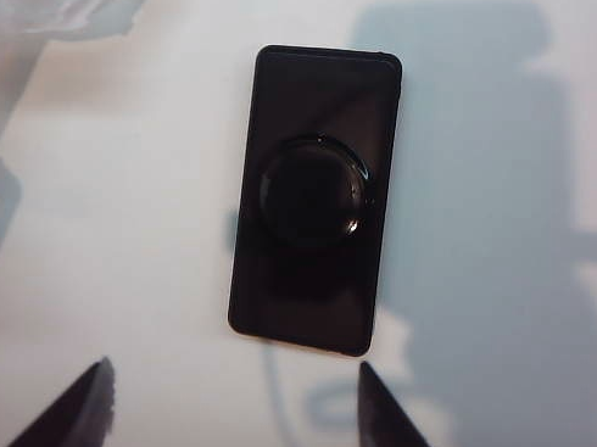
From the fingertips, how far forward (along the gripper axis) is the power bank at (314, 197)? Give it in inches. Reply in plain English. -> Looks like 5.8 inches.
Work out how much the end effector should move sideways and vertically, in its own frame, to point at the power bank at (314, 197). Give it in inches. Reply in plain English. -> Go 0.8 inches right and 2.7 inches down.
